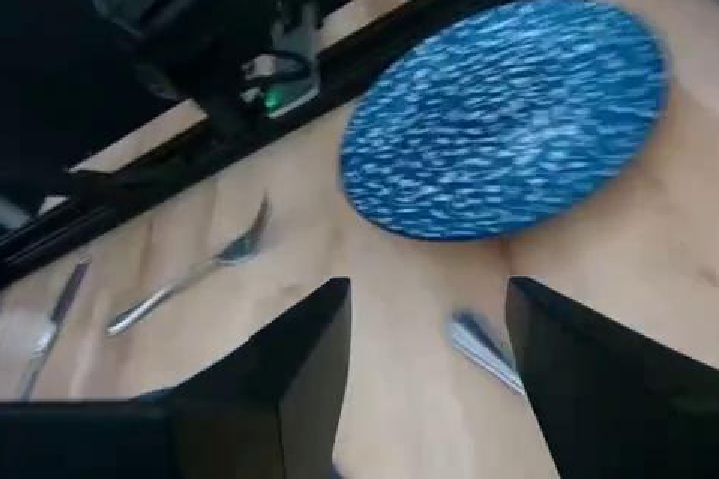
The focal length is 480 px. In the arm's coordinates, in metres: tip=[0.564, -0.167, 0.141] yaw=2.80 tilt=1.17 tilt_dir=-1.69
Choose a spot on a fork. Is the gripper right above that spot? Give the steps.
Fork: at (237, 253)
Where the gripper would land: (560, 461)
Offset right in the image ≈ -0.209 m
Offset up in the image ≈ 0.177 m
Image right, in the arm's axes = (cos(yaw), sin(yaw)) = (cos(2.80), sin(2.80)) = (-0.942, 0.335)
Image up, in the arm's axes = (-sin(yaw), cos(yaw)) = (-0.335, -0.942)
Move = offset right × image right + offset up × image up = -0.209 × (-0.942, 0.335) + 0.177 × (-0.335, -0.942) = (0.138, -0.237) m
New position = tip + move = (0.564, -0.167) + (0.138, -0.237) = (0.702, -0.404) m
Length of the move = √(0.138² + (-0.237)²) = 0.274 m
Lined up (within 0.02 m)? 0.274 ≥ 0.02, so no
